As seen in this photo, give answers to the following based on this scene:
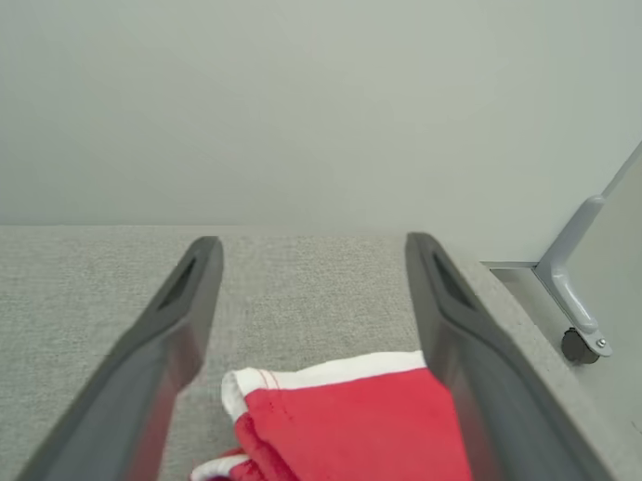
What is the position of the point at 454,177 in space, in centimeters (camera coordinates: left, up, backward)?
(-20.7, 9.7, -71.5)

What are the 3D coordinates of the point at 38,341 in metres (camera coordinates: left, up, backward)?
(0.140, -0.050, -0.221)

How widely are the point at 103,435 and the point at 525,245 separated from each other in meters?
0.92

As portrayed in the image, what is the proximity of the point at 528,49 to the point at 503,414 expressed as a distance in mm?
636

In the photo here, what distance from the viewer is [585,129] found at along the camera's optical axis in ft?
2.35

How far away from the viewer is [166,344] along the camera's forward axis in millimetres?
79

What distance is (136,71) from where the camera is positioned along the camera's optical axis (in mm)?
479

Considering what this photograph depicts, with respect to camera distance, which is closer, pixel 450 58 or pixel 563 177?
pixel 450 58

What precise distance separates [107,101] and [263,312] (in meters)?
0.36

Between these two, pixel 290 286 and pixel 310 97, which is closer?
pixel 290 286

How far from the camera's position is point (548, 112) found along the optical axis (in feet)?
2.21

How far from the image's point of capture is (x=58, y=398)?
8.05 inches

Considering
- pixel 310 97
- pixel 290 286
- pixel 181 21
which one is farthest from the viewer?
pixel 310 97

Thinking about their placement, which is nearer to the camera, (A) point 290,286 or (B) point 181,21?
(A) point 290,286

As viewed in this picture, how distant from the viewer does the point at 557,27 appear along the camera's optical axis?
1.899 ft

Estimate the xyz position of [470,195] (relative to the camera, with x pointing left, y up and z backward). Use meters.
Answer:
(-0.242, 0.073, -0.751)

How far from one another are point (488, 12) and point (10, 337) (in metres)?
0.57

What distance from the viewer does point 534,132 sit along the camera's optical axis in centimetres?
69.1

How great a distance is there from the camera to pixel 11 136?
49.3 cm

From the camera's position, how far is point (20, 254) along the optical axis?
26.0cm

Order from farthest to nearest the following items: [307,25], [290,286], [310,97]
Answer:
[310,97]
[307,25]
[290,286]

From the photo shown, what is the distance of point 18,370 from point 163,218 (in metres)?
0.42

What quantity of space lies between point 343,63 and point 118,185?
1.054 ft
